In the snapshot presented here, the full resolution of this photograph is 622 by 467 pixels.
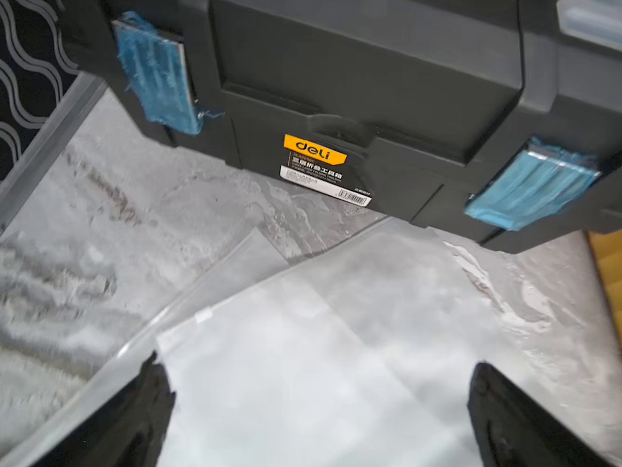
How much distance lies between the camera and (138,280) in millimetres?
263

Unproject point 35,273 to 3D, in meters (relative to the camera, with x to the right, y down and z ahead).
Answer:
(-0.218, 0.029, 0.261)

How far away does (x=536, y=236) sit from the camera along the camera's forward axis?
0.790 feet

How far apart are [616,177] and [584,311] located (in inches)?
6.89

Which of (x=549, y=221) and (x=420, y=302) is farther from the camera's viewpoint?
(x=420, y=302)

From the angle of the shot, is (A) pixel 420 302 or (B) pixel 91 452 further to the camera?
(A) pixel 420 302

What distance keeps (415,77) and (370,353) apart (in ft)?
0.626

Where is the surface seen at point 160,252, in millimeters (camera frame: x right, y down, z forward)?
(-126, 14, 272)

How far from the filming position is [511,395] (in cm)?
8.0

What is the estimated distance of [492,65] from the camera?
0.141m

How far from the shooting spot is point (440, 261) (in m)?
0.287

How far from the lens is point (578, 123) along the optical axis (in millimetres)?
146

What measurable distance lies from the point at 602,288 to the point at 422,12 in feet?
0.998

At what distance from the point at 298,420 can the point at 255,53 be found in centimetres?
22.8

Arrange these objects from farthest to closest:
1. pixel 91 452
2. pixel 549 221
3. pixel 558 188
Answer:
pixel 549 221
pixel 558 188
pixel 91 452

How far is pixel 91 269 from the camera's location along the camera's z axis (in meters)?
0.264

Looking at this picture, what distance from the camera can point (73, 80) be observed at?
0.316 metres

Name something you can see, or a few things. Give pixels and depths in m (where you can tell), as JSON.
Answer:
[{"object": "clear zip-top bag", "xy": [316, 378]}, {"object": "black toolbox", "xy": [363, 60], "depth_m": 0.157}]
